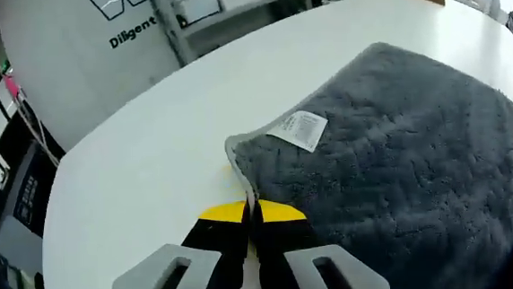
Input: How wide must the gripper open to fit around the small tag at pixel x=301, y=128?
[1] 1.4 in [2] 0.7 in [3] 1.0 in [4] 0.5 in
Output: 1
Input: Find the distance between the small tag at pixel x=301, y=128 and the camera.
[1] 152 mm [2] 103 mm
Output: 1
